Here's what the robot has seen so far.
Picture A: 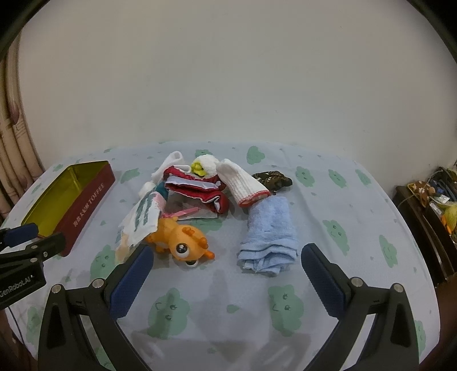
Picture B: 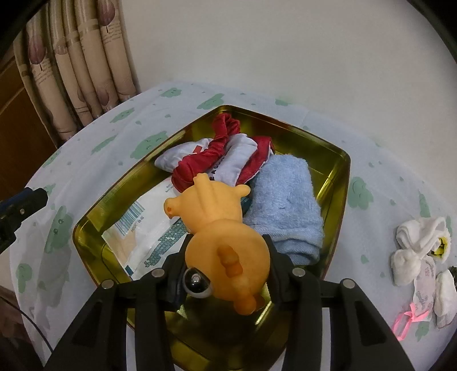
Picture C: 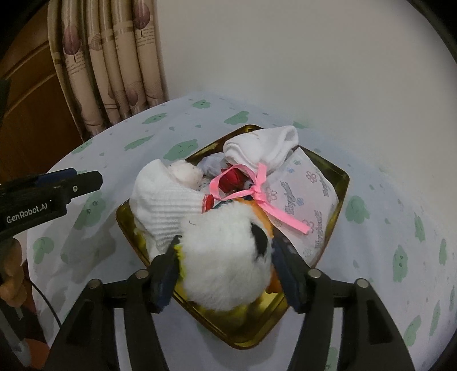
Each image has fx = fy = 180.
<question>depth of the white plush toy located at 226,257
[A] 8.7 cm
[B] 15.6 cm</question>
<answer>A</answer>
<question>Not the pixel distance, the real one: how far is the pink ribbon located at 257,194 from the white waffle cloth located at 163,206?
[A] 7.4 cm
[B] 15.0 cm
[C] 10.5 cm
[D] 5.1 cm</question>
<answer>A</answer>
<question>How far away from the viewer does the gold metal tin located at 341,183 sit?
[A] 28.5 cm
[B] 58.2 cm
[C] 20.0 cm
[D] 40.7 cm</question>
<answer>C</answer>
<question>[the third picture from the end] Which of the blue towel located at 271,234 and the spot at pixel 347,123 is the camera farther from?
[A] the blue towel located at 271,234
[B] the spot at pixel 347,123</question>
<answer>B</answer>
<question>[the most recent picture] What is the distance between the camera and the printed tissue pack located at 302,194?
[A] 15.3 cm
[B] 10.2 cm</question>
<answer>A</answer>
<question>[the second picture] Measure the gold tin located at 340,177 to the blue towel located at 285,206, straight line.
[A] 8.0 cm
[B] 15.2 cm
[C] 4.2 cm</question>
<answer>A</answer>
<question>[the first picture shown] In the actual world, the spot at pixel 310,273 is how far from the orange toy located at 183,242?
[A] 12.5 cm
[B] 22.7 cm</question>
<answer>A</answer>
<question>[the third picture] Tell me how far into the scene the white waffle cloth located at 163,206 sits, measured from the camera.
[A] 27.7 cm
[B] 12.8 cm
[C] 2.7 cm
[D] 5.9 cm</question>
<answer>B</answer>
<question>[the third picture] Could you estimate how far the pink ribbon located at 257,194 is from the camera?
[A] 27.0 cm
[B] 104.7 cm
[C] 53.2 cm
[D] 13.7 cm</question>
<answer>D</answer>
